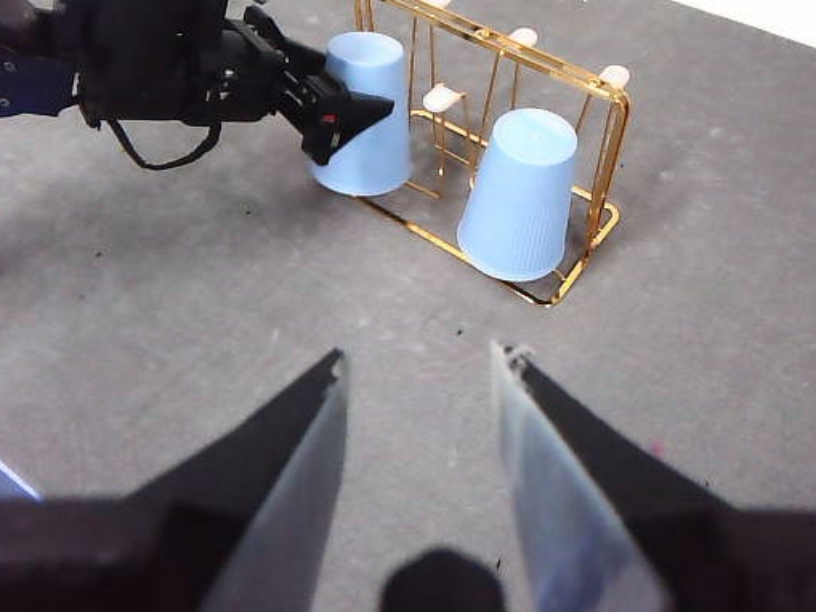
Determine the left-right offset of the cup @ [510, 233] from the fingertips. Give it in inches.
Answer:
2.1 to the right
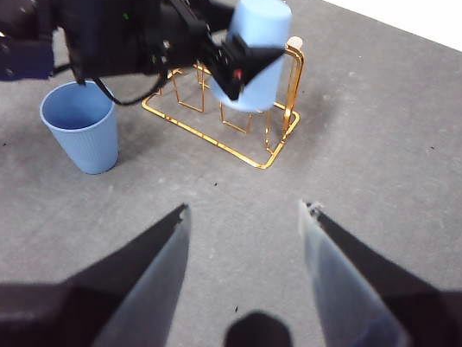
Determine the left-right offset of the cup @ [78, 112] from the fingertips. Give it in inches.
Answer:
8.9 to the left
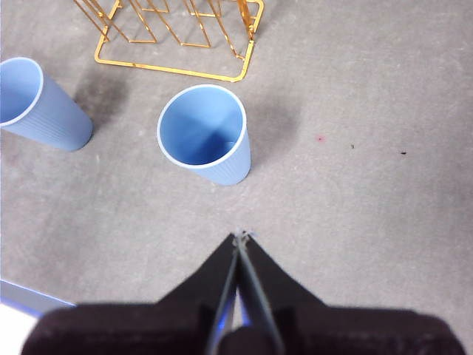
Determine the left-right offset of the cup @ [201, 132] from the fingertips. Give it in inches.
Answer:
1.8 to the left
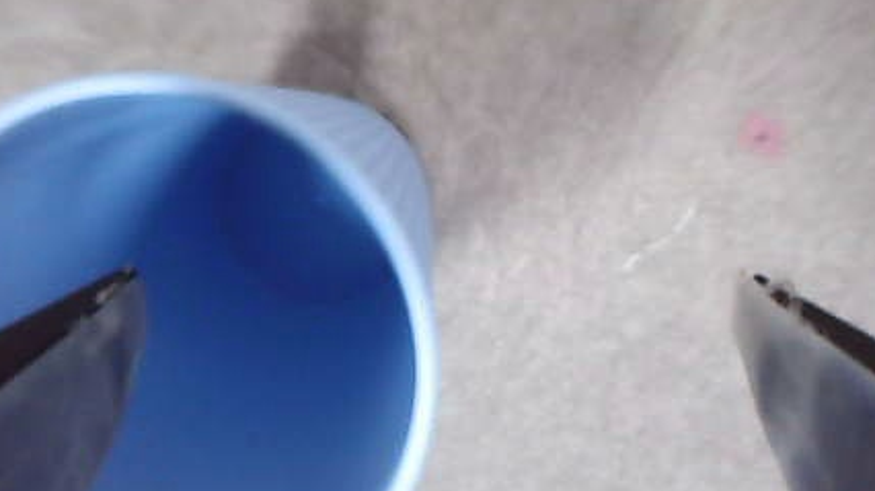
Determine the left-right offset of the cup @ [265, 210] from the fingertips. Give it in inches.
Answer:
1.9 to the left
